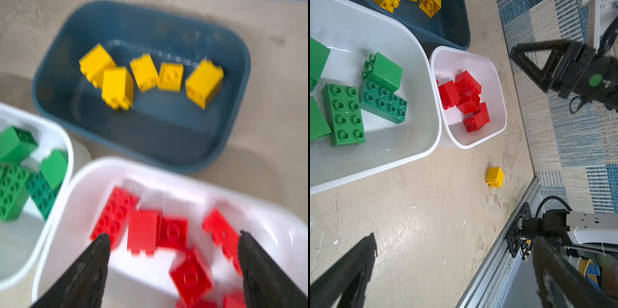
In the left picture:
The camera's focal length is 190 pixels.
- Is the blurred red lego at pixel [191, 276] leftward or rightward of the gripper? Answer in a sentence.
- In the photo, the blurred red lego at pixel [191, 276] is found to the right of the gripper.
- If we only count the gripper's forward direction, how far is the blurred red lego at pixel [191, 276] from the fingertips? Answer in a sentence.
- To be level with the blurred red lego at pixel [191, 276], the gripper must still advance 48mm.
